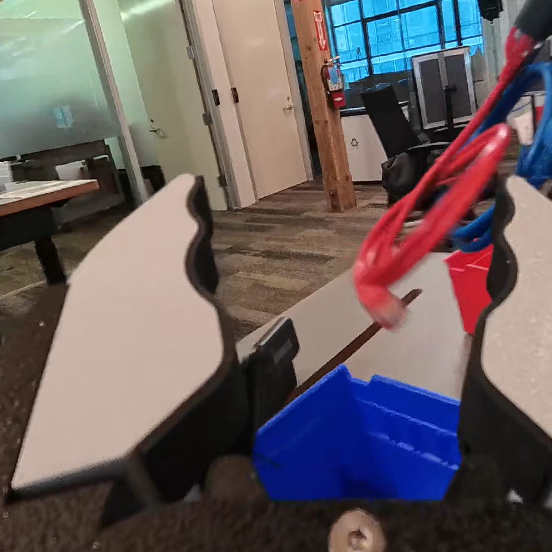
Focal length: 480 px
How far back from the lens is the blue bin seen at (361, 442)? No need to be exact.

~41 cm

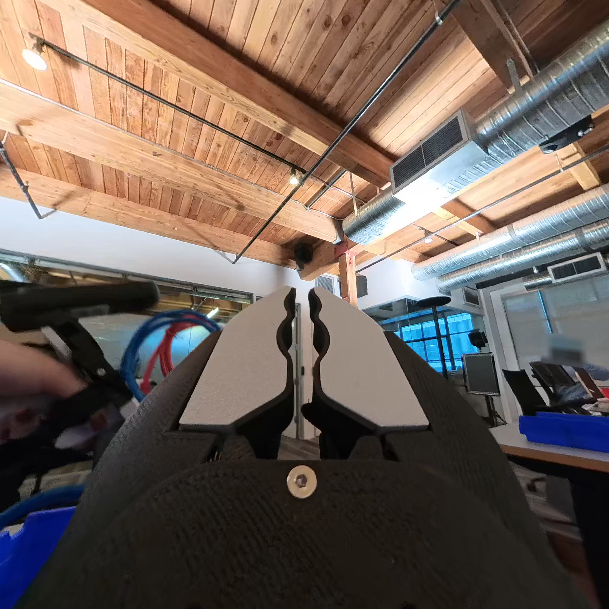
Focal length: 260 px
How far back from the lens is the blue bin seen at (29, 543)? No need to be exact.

~24 cm

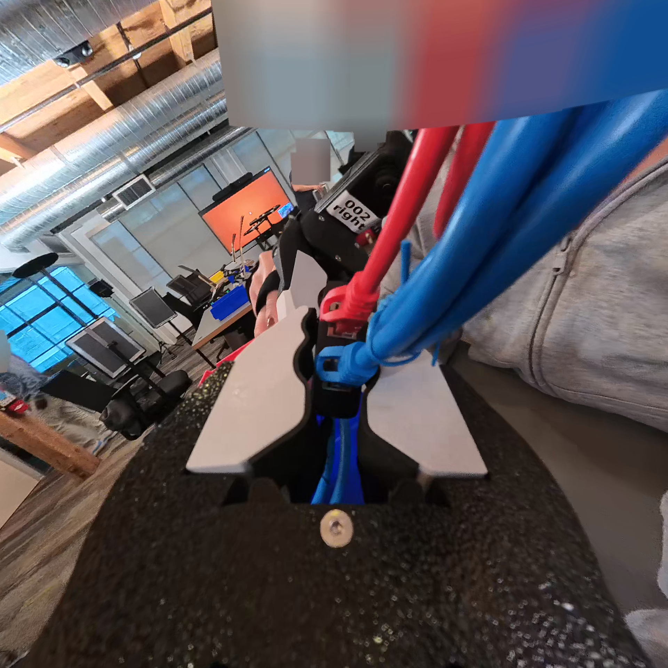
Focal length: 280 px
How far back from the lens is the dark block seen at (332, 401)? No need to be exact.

~11 cm

